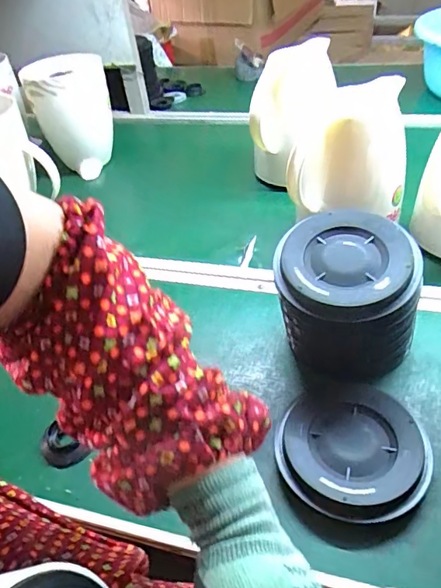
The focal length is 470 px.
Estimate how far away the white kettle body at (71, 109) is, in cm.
87.9
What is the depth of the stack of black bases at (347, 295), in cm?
52.3
